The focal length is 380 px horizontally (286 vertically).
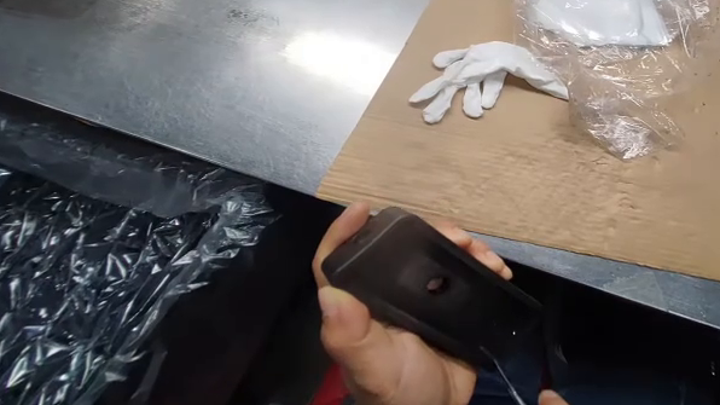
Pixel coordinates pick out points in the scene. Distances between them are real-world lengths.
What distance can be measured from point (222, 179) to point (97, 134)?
139 mm

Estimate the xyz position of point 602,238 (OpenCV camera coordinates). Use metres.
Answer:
(0.190, 0.048, 0.295)

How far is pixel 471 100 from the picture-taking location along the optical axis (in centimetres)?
33.3

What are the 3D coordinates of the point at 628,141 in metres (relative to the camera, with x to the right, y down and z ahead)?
(0.231, -0.059, 0.291)

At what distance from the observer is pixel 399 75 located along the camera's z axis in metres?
0.359

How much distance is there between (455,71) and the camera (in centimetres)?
32.9

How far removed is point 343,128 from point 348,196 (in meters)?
0.081

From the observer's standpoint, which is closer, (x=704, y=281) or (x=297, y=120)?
(x=704, y=281)

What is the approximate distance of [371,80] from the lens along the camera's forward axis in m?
0.368

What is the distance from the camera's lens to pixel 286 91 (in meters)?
0.389

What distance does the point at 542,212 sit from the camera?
31.1 cm

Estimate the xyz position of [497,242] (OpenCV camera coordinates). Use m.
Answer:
(0.107, 0.046, 0.322)

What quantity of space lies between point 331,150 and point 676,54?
0.371 m

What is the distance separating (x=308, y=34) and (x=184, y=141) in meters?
0.171

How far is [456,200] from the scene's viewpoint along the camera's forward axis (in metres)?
0.331

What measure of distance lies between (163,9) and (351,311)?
1.499 feet

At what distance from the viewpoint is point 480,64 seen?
319 millimetres

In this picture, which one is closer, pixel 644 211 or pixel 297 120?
pixel 644 211

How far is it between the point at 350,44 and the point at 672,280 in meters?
0.411

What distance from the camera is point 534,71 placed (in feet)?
1.000
